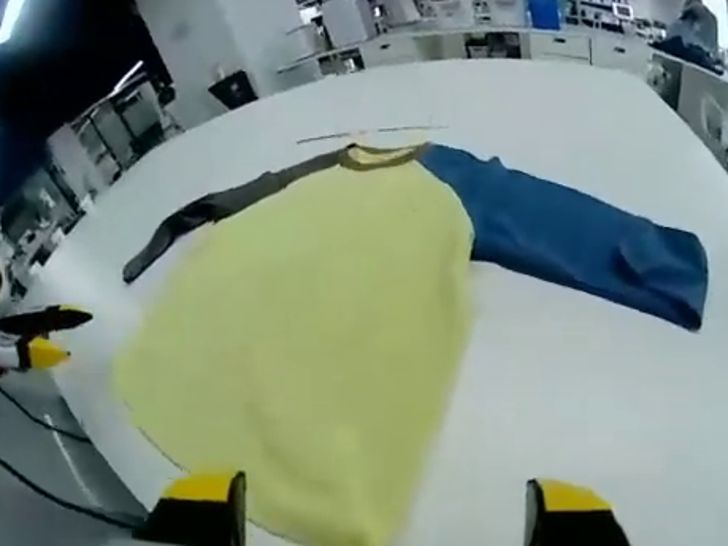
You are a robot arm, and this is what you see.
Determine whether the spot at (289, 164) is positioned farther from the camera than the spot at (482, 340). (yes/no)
Yes.
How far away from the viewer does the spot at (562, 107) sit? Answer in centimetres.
44.8 cm.
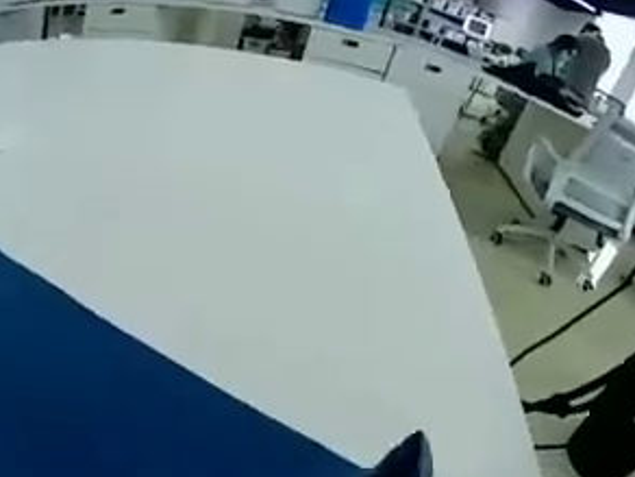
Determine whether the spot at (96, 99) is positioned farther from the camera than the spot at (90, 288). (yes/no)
Yes.
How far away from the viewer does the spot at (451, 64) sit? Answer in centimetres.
204.3 cm.
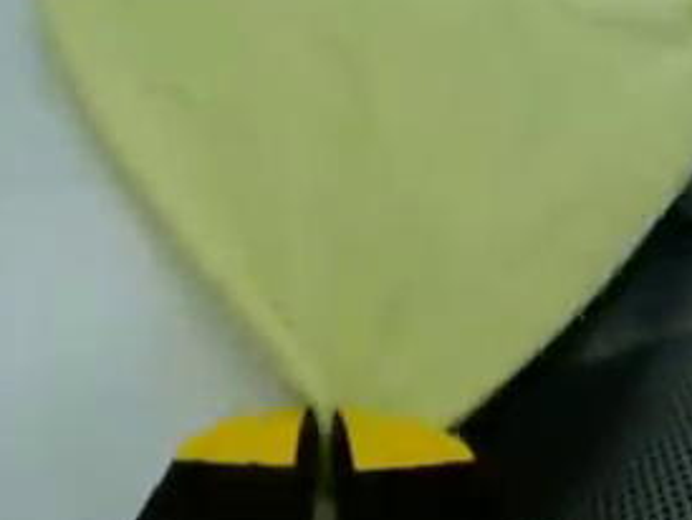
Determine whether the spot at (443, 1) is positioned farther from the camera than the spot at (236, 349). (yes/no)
Yes.
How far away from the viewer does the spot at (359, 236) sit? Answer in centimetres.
15.2 cm.
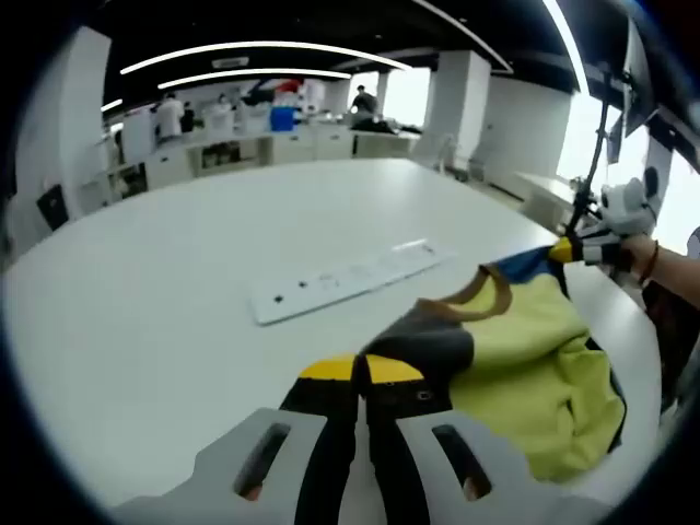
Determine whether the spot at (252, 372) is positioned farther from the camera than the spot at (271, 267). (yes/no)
No.
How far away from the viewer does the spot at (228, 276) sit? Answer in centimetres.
25.5 cm.
